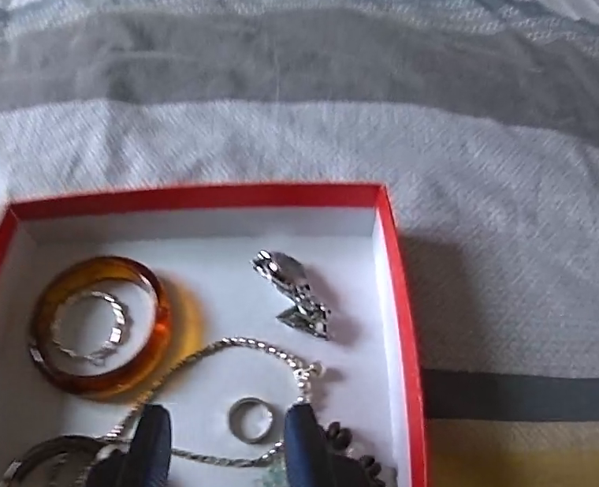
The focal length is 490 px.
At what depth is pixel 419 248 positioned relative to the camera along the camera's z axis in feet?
0.828

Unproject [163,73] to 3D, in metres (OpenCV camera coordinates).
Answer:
(-0.102, -0.135, 0.354)

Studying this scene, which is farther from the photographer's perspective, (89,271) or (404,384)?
(89,271)

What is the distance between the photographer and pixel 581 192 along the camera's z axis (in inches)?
11.02

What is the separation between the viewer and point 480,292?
23.7cm

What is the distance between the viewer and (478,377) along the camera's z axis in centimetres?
21.0

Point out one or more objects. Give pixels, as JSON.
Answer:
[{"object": "twisted silver hoop", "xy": [93, 329]}, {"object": "dark bangle", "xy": [46, 471]}]

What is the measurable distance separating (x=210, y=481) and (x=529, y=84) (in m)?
0.363

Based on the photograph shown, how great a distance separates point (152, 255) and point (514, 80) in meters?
0.309

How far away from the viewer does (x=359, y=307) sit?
0.235m

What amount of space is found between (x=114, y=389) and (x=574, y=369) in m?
0.226

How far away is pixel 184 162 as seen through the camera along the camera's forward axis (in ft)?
0.957

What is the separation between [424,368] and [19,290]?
215mm

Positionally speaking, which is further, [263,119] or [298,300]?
[263,119]

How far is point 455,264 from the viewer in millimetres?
246

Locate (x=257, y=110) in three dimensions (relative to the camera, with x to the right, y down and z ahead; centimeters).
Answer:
(-2.7, -9.1, 32.2)

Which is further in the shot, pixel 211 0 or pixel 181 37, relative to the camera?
pixel 211 0

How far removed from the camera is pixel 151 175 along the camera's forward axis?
28.5 cm
